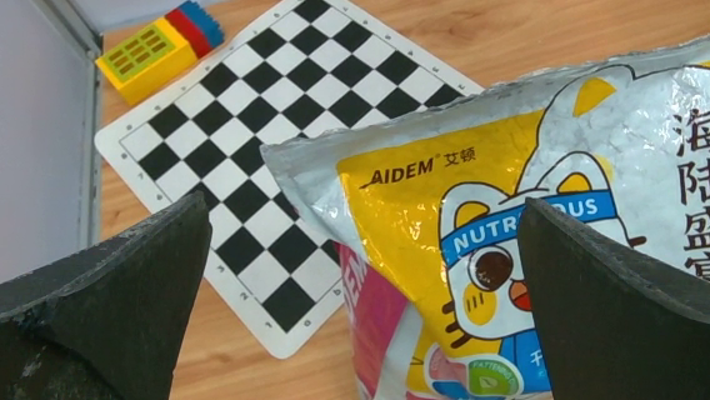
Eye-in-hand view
(1) How far in the gripper's pointing direction does the bag at (646,136) lie beyond the fingertips, in cm? No need to be exact.
Solution: 10 cm
(2) is the bag at (646,136) left of the jaws
Solution: No
